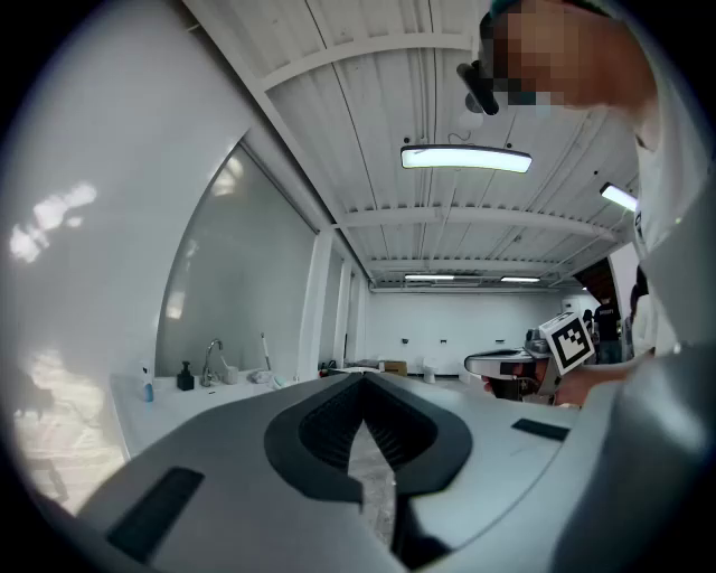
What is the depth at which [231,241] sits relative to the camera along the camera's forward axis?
3.579ft

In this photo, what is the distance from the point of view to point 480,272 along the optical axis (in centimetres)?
392.7

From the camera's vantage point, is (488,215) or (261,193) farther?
(488,215)

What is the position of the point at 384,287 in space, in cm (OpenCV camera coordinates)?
(73.1, -2.5, 493.5)

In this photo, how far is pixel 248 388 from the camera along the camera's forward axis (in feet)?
2.767

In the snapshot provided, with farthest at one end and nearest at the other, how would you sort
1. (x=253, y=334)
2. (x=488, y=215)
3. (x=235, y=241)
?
(x=488, y=215)
(x=253, y=334)
(x=235, y=241)

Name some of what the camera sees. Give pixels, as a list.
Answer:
- faucet [206,374]

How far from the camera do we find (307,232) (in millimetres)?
2165

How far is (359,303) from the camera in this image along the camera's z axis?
3.944m

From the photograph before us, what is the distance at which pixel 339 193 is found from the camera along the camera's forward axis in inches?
81.70

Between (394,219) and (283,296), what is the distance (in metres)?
1.764

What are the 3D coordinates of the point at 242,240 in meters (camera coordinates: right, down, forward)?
(-0.962, -0.393, 1.195)

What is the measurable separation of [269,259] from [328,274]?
129.6 centimetres

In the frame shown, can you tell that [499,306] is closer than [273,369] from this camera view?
No

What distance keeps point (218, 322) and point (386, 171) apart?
216.7cm

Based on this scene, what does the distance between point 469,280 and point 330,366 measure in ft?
13.429

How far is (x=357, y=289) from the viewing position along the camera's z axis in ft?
12.630

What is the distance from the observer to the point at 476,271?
3948mm
